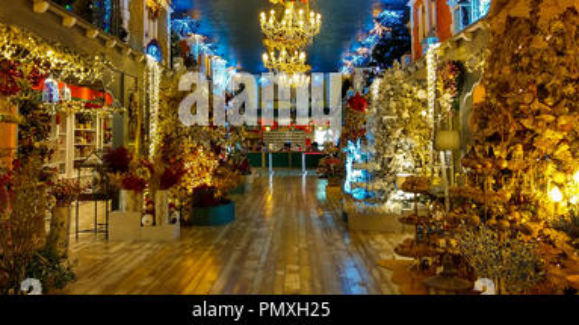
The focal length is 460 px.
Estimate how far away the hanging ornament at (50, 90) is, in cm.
626.2
